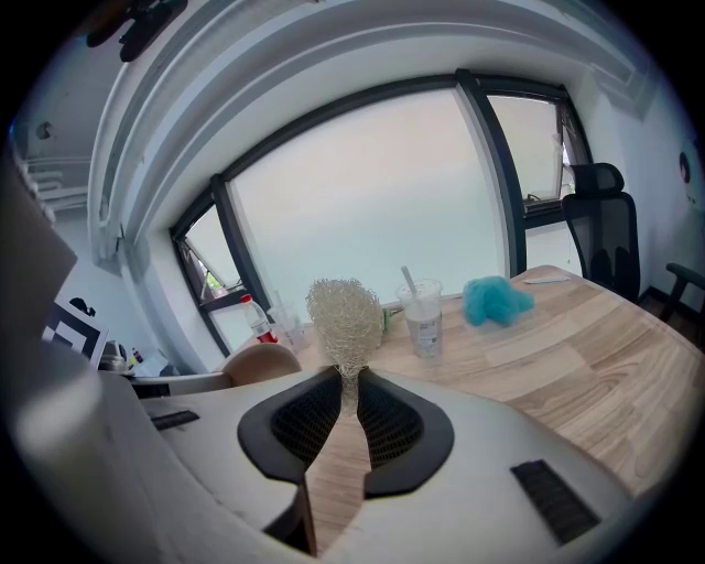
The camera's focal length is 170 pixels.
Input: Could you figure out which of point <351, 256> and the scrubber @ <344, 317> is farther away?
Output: point <351, 256>
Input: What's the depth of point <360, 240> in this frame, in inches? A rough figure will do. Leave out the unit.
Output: 35
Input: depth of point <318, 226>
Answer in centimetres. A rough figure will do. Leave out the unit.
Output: 91
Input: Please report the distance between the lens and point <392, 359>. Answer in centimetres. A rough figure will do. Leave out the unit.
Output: 36
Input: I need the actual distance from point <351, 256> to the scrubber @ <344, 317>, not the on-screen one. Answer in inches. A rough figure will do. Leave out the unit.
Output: 34
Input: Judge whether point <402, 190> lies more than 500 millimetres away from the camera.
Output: Yes.
